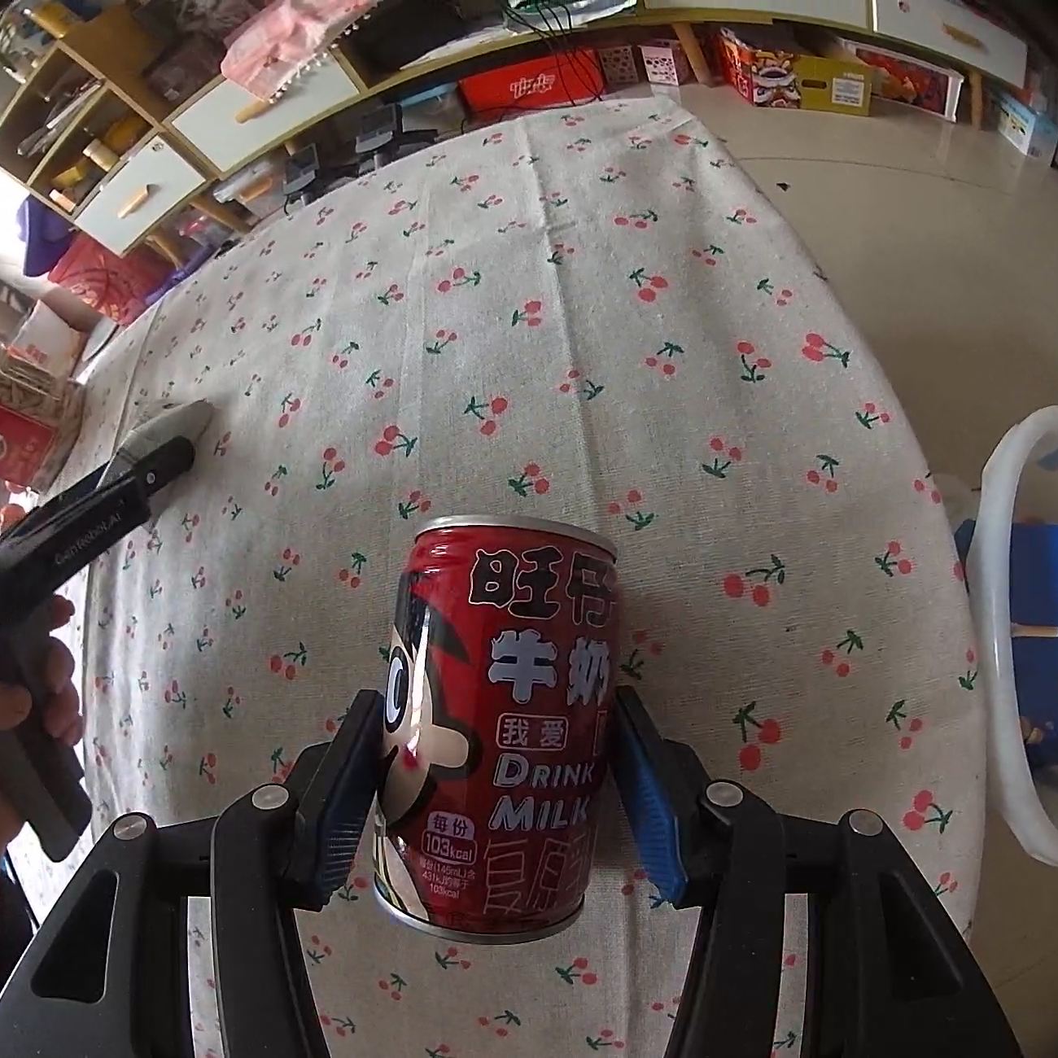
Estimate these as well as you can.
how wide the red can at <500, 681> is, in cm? That'd be about 4.5 cm.
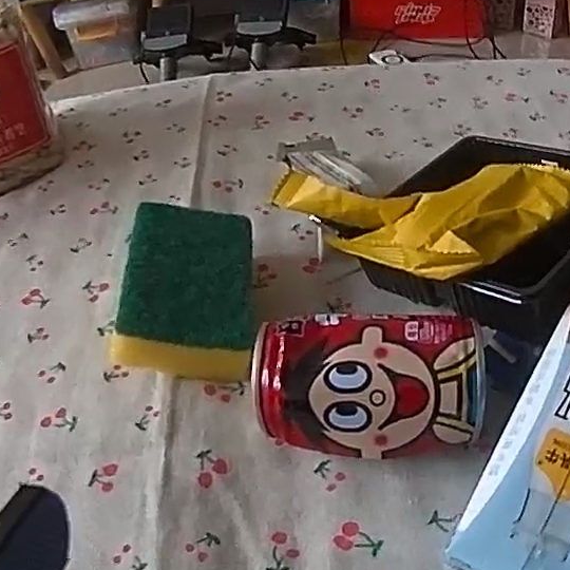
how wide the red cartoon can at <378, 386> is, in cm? That'd be about 5.4 cm.
